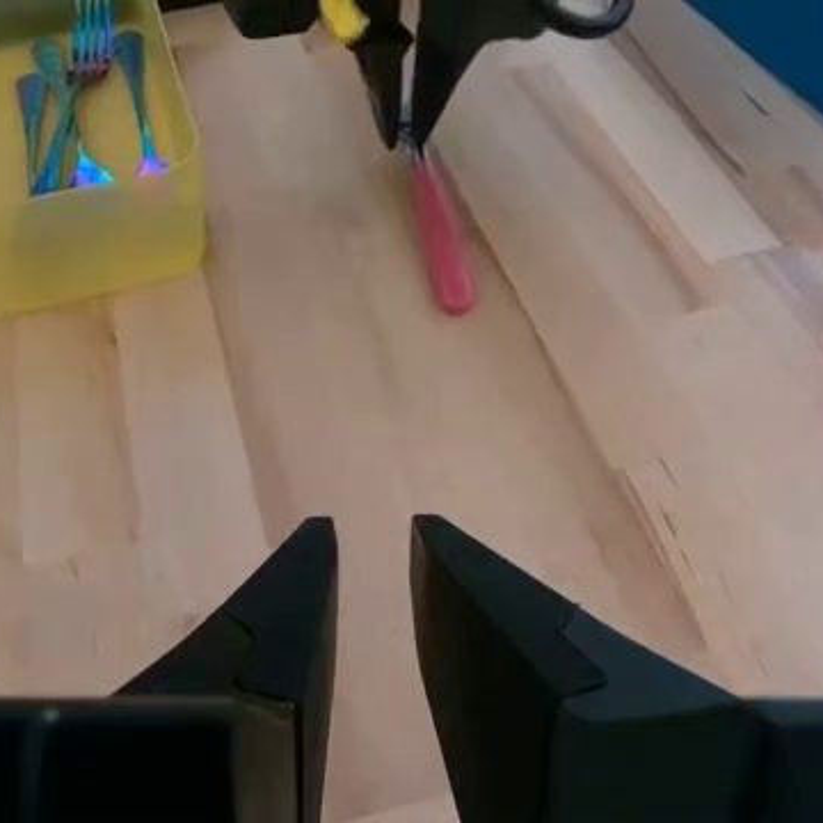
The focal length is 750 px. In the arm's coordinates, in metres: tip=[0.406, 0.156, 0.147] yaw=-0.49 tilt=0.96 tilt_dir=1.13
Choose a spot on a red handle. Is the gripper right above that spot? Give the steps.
Red handle: at (444, 252)
Spot straight below the gripper: (375, 752)
Offset right in the picture ≈ 0.044 m
Offset up in the picture ≈ 0.222 m
Picture right, in the arm's axes = (cos(yaw), sin(yaw)) = (cos(-0.49), sin(-0.49)) = (0.882, -0.471)
Picture up, in the arm's axes = (-sin(yaw), cos(yaw)) = (0.471, 0.882)
Move = offset right × picture right + offset up × picture up = 0.044 × (0.882, -0.471) + 0.222 × (0.471, 0.882) = (0.143, 0.175) m
Target = tip + move = (0.406, 0.156) + (0.143, 0.175) = (0.549, 0.331) m
Length of the move = √(0.143² + 0.175²) = 0.226 m
Lined up (within 0.02 m)? 0.226 ≥ 0.02, so no
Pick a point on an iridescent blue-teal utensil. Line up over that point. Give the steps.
Iridescent blue-teal utensil: at (129, 37)
Spot straight below the gripper: (375, 752)
Offset right in the picture ≈ -0.134 m
Offset up in the picture ≈ 0.408 m
Picture right, in the arm's axes = (cos(yaw), sin(yaw)) = (cos(-0.49), sin(-0.49)) = (0.882, -0.471)
Picture up, in the arm's axes = (-sin(yaw), cos(yaw)) = (0.471, 0.882)
Move = offset right × picture right + offset up × picture up = -0.134 × (0.882, -0.471) + 0.408 × (0.471, 0.882) = (0.074, 0.423) m
Target = tip + move = (0.406, 0.156) + (0.074, 0.423) = (0.480, 0.579) m
Length of the move = √(0.074² + 0.423²) = 0.429 m
Lined up to begin with (within 0.02 m)? 0.429 ≥ 0.02, so no
